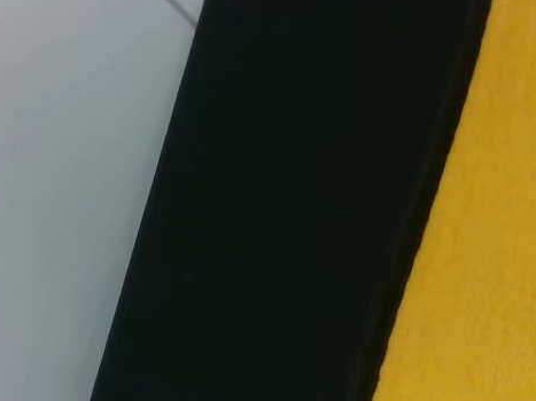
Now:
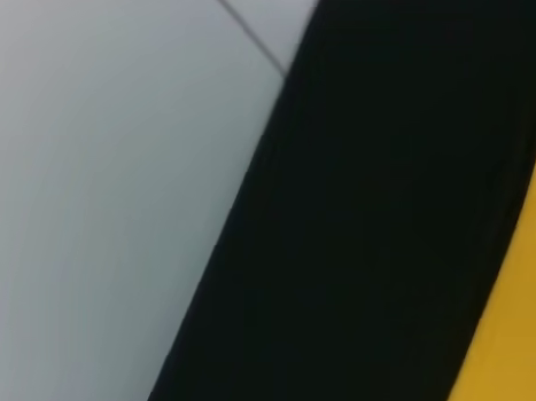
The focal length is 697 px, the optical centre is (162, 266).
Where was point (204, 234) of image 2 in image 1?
[131, 180]
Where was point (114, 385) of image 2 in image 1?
[61, 355]
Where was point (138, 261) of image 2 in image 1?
[65, 219]
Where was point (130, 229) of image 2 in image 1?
[50, 185]
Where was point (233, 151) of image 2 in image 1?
[147, 87]
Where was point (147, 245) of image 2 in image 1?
[72, 200]
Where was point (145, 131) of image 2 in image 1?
[48, 75]
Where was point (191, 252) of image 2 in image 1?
[120, 201]
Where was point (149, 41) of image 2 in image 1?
out of view
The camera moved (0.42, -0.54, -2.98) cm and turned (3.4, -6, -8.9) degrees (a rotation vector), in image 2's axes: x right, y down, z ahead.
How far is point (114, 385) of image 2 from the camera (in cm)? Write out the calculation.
In image 1: (61, 355)
Lens distortion: small
Corrected for the turn = (61, 355) rotated by (-3.4, 6, 8.9) degrees = (118, 385)
Parallax in x = 118 − 114 = 4 px, too small to triangulate
Estimated depth ≈ 41.1 cm
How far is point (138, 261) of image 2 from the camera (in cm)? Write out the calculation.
In image 1: (65, 219)
Lens distortion: small
Corrected for the turn = (65, 219) rotated by (-3.4, 6, 8.9) degrees = (144, 252)
Parallax in y = 252 − 261 = -9 px, too small to triangulate
Estimated depth ≈ 42.2 cm
